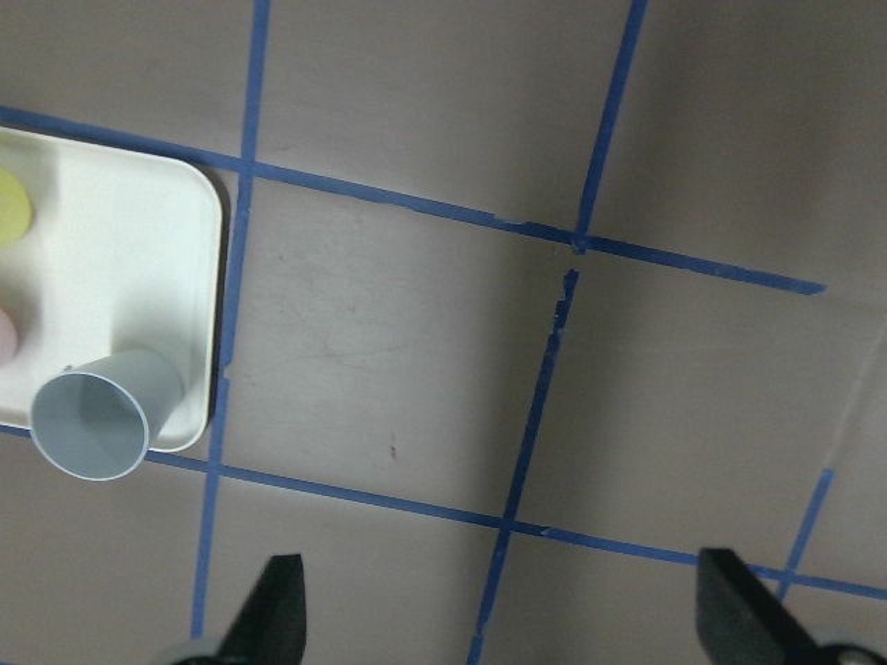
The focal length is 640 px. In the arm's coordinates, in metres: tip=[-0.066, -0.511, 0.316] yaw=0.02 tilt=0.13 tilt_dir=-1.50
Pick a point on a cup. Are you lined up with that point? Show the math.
Cup: at (100, 414)
Spot straight below the gripper: (463, 305)
Gap right in the picture ~ -0.267 m
Gap up in the picture ~ -0.071 m
Picture right, in the arm's axes = (cos(yaw), sin(yaw)) = (cos(0.02), sin(0.02)) = (1.000, 0.020)
Picture up, in the arm's axes = (-sin(yaw), cos(yaw)) = (-0.020, 1.000)
Move = gap right * picture right + gap up * picture up = -0.267 * (1.000, 0.020) + (-0.071) * (-0.020, 1.000) = (-0.266, -0.076) m
New position = tip + move = (-0.066, -0.511) + (-0.266, -0.076) = (-0.332, -0.587) m
Distance to move = sqrt((-0.266)**2 + (-0.076)**2) = 0.277 m
Lined up (within 0.02 m)? 0.277 >= 0.02, so no
